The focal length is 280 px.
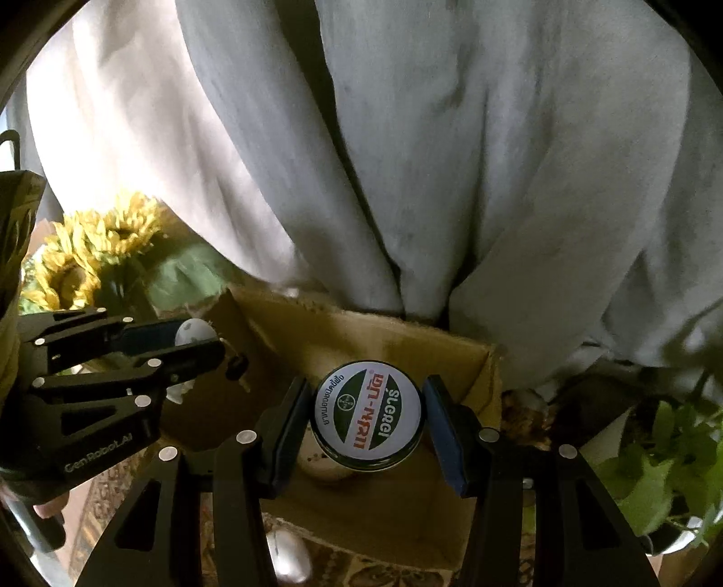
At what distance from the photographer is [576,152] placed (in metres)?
0.061

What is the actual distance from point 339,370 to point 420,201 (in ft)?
0.341

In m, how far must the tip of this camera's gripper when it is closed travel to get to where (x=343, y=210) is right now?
0.100

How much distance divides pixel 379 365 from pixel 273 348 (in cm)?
19.0

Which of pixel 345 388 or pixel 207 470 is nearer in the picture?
pixel 207 470

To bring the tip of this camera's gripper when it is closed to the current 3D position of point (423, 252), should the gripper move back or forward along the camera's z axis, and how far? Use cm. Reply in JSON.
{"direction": "forward", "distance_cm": 5.5}

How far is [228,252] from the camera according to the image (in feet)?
0.831

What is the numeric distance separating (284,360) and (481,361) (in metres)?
0.202

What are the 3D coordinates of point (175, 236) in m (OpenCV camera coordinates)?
(-0.196, -0.076, 0.230)

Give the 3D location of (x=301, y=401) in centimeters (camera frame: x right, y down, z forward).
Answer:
(-2.4, 3.4, 9.8)

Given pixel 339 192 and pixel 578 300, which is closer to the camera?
pixel 578 300

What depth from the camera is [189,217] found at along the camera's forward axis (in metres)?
0.219

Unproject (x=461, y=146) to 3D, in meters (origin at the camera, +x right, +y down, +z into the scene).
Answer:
(0.050, -0.086, 0.121)

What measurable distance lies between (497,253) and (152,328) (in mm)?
191

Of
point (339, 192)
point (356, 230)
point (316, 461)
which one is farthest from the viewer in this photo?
point (316, 461)

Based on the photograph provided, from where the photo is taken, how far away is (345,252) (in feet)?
0.601

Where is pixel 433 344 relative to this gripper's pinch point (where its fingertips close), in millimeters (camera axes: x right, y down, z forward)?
(45, -13, 58)

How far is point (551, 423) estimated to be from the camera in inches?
9.67

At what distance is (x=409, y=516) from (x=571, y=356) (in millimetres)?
232

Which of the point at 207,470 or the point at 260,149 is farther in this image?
the point at 260,149

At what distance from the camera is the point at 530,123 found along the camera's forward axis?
0.081 meters

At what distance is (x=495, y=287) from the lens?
0.142 metres

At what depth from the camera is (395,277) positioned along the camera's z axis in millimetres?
213

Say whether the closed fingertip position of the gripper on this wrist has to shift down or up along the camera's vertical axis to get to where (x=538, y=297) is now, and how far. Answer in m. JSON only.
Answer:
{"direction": "up", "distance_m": 0.043}

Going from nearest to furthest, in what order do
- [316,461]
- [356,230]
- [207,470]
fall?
[207,470], [356,230], [316,461]

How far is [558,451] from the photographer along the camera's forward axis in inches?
2.37

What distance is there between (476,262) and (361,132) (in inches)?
4.32
